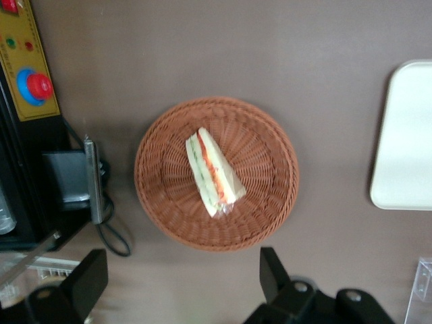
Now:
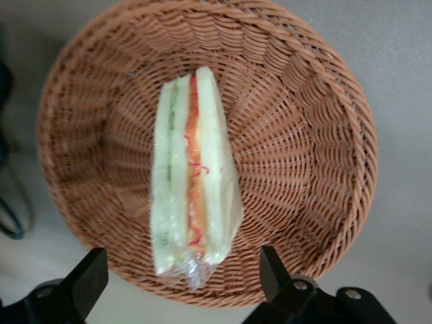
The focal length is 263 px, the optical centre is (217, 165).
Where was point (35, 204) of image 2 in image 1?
[133, 230]
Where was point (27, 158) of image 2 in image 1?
[124, 205]
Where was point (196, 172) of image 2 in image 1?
[213, 171]
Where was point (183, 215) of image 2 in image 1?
[213, 189]
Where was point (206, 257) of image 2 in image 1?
[228, 201]
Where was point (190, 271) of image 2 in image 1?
[224, 209]
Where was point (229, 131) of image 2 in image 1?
[222, 151]
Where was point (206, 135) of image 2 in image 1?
[211, 155]
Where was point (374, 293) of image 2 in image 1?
[338, 212]
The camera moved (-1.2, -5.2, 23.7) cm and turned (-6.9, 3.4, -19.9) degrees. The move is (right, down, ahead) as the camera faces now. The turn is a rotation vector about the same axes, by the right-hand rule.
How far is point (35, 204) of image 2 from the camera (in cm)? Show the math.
In image 1: (133, 230)
Lens distortion: small
Corrected for the turn = (133, 230) rotated by (6.9, -3.4, 19.9) degrees = (105, 164)
Shift in x = 105 - 35 = 70 px
Pixels from centre = 105 - 217 = -112 px
Depth = (focal length * move right - pixels from centre * move ahead) / shift = (263 * (-1.2) - (-112) * 23.7) / 70 = (-315.6 - (-2654.4)) / 70 = 2338.8 / 70 = 33.4 cm
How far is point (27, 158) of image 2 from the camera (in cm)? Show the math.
In image 1: (124, 205)
Lens distortion: small
Corrected for the turn = (124, 205) rotated by (6.9, -3.4, 19.9) degrees = (104, 137)
Shift in x = 104 - 27 = 77 px
Pixels from centre = 104 - 217 = -113 px
Depth = (focal length * move right - pixels from centre * move ahead) / shift = (263 * (-1.2) - (-113) * 23.7) / 77 = (-315.6 - (-2678.1)) / 77 = 2362.5 / 77 = 30.7 cm
